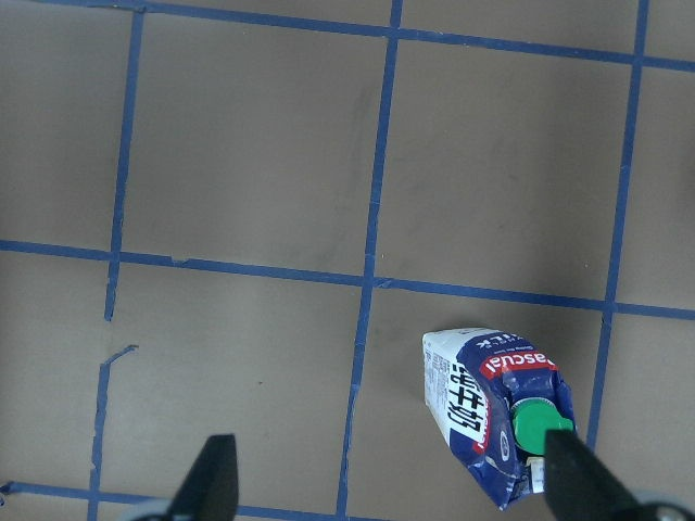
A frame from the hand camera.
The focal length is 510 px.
Prompt: Estimate how far the milk at (x=483, y=407) sits to the left or right of the gripper tips.
Response: Right by 8.1 cm.

Prompt: What is the depth gap between the gripper fingertips and the milk at (x=483, y=407), along the approach direction only?
Response: 18.6 cm.

